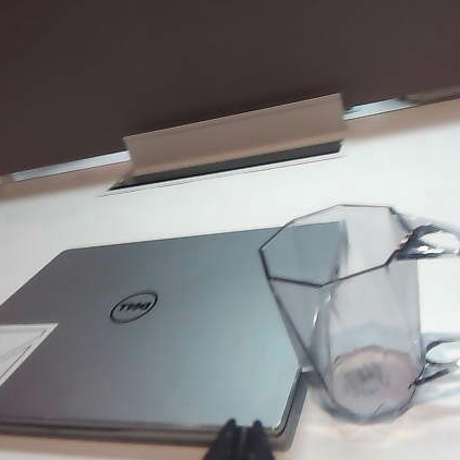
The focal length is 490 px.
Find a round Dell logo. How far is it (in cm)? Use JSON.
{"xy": [134, 306], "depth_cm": 41.1}
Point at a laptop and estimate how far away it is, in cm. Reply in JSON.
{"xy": [153, 341], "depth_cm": 36.3}
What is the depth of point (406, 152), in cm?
59.7
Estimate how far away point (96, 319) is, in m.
0.409
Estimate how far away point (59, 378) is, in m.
0.353
